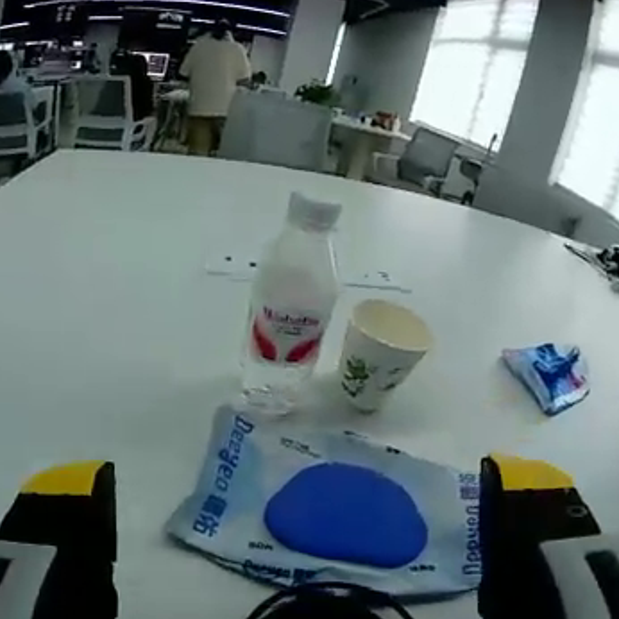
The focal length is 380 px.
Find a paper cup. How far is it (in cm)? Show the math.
Pixel: (387, 337)
Opposite edges: (341, 392), (406, 310)
Apparent size = sqrt((406 - 341)^2 + (392 - 310)^2) = 105 px
Physical size ≈ 8.9 cm
Depth = focal length * physical size / apparent size = 380 * 8.9 / 105 = 32.2 cm
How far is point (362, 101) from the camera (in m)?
5.464
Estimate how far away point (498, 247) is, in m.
0.857
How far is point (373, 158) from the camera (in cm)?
313.2
